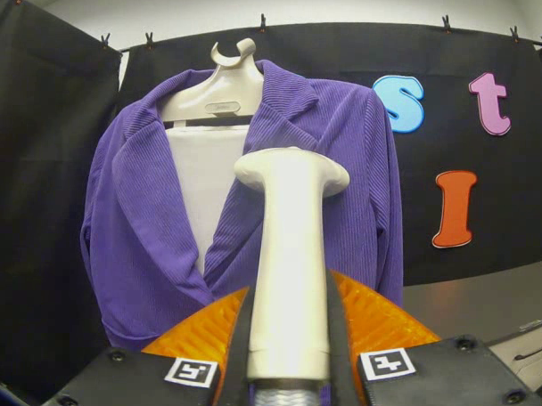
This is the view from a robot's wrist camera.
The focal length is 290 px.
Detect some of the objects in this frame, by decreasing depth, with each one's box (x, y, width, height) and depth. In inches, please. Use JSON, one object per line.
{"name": "blue letter s", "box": [373, 76, 51, 57], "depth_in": 40.0}
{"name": "orange letter I", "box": [432, 171, 45, 77], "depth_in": 37.4}
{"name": "white clothes hanger", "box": [160, 38, 104, 84], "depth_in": 15.4}
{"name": "purple corduroy jacket", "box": [80, 61, 323, 289], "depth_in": 12.6}

